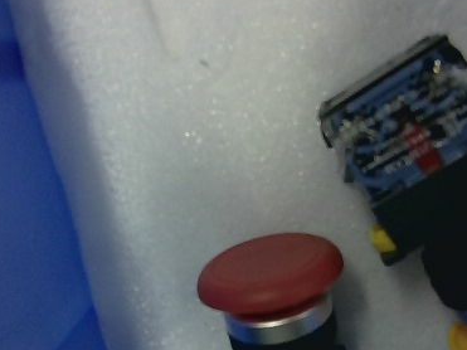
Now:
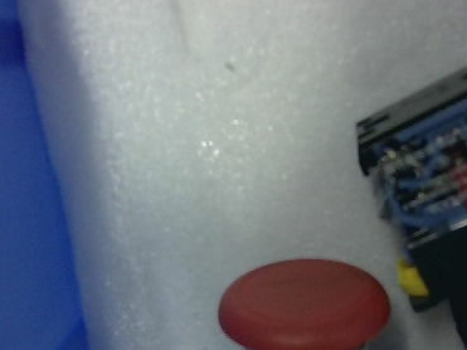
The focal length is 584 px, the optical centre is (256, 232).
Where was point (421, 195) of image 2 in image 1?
[376, 158]
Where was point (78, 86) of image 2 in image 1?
[72, 92]
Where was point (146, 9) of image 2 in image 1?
[126, 19]
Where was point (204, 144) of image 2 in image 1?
[188, 134]
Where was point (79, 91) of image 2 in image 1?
[74, 97]
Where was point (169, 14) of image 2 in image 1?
[146, 22]
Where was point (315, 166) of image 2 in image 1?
[289, 147]
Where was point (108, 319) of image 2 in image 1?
[116, 303]
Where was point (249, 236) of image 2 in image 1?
[235, 215]
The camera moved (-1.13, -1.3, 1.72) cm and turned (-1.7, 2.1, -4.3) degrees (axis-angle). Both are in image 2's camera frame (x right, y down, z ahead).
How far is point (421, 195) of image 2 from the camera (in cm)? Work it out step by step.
In image 1: (376, 158)
Lens distortion: small
With the camera's turn undone = (376, 158) rotated by (1.7, -2.1, 4.3) degrees = (360, 149)
Shift in x = 360 - 421 = -61 px
Pixels from centre = 360 - 256 = 104 px
Depth = (focal length · move right - pixels from centre · move ahead) / shift = (584 · (-1.13) - 104 · 1.72) / (-61) = (-659.92 - 178.88) / (-61) = -838.8 / (-61) = 13.8 cm
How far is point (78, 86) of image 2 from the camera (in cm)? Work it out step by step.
In image 1: (72, 92)
Lens distortion: small
With the camera's turn undone = (72, 92) rotated by (1.7, -2.1, 4.3) degrees = (59, 57)
Shift in y = 57 - 86 = -29 px
Pixels from centre = 57 - 232 = -175 px
Depth = (focal length · move down - pixels from centre · move ahead) / shift = (584 · (-1.3) - (-175) · 1.72) / (-29) = (-759.2 - (-301)) / (-29) = -458.2 / (-29) = 15.8 cm
